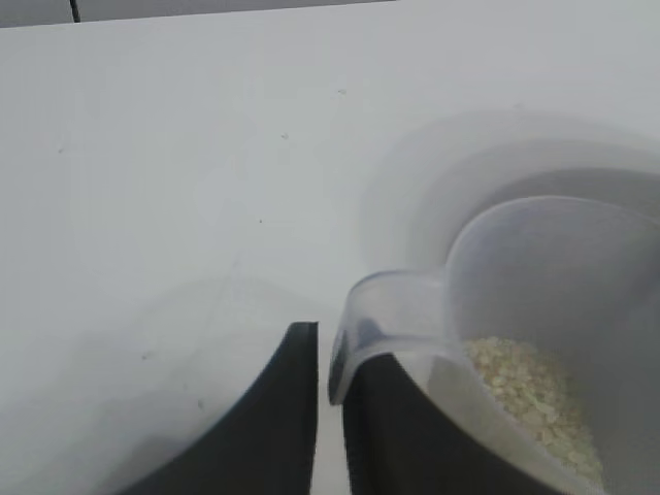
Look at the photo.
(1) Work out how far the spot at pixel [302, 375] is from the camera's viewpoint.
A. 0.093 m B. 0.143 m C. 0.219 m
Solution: A. 0.093 m
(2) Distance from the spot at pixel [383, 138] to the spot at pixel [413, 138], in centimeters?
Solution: 1.7 cm.
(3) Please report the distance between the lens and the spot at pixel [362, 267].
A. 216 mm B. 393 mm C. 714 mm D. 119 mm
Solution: A. 216 mm
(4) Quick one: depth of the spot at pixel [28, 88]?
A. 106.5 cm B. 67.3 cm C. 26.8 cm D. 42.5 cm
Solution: C. 26.8 cm
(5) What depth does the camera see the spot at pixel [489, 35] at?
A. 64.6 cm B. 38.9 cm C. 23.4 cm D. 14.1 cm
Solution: B. 38.9 cm
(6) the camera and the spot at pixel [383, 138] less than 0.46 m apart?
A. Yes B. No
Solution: A. Yes
